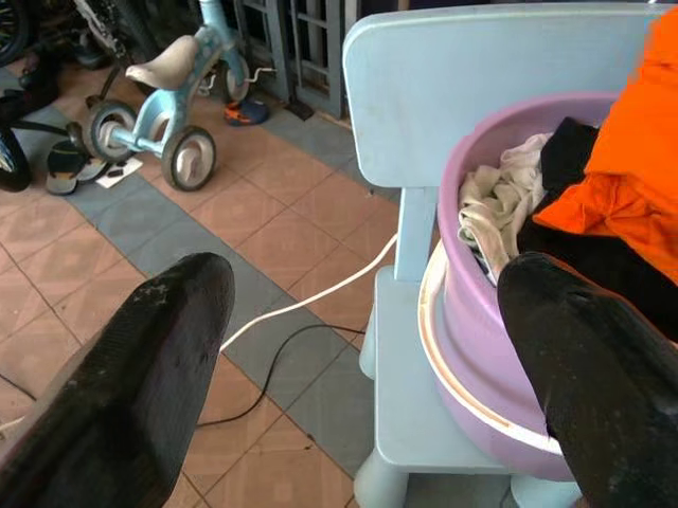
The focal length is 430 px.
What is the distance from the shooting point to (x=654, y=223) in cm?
28.7

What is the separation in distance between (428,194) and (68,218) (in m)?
1.039

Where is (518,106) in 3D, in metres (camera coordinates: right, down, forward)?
(0.165, -0.139, 0.399)

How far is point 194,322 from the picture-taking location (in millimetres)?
77

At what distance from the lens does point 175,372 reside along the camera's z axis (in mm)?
68

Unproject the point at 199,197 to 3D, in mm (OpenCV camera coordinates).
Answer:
(-386, -159, 1185)

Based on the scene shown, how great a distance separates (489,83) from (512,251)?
0.197 m

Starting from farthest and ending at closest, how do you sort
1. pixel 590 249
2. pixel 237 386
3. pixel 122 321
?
pixel 237 386
pixel 590 249
pixel 122 321

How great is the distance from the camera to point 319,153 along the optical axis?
1.276 meters

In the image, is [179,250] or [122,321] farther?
[179,250]

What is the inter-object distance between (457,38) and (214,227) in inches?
33.62

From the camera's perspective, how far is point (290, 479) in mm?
788

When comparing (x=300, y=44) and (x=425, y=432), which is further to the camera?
(x=300, y=44)

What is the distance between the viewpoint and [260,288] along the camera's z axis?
101.7 cm

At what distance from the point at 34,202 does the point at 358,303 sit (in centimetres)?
94.1

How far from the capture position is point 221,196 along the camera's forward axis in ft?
3.881

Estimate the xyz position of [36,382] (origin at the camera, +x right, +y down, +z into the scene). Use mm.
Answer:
(-637, 267, 903)

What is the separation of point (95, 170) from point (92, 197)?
90 mm

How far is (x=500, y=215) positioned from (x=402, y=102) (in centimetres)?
16.6

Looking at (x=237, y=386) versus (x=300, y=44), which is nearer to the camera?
(x=237, y=386)

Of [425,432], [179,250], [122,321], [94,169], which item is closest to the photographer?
[122,321]

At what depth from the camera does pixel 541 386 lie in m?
0.084

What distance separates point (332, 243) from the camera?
1085mm
